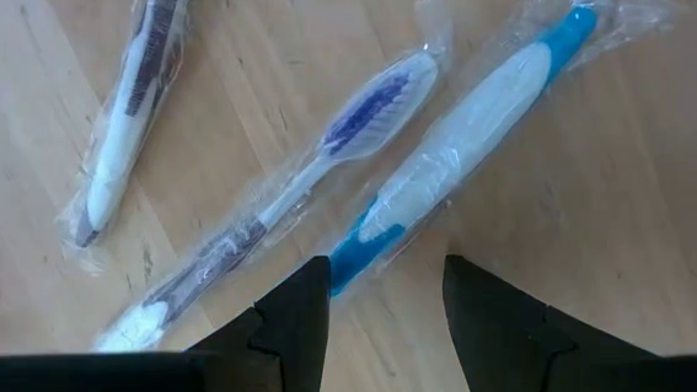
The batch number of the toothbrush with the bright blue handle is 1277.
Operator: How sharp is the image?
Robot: Somewhat soft and blurry
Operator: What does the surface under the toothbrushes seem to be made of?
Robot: Wood, or something wood-like
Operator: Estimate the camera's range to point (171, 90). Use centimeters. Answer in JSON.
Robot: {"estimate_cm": 11.8}
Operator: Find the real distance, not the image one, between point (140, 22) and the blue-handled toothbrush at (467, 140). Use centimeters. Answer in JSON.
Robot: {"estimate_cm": 9.3}
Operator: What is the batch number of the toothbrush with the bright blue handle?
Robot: 1277
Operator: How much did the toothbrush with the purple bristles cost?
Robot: Can't tell from the photo
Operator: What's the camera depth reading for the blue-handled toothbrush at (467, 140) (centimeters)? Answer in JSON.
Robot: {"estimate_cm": 8.8}
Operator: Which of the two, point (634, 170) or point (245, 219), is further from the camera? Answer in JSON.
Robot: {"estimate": "point (245, 219)"}
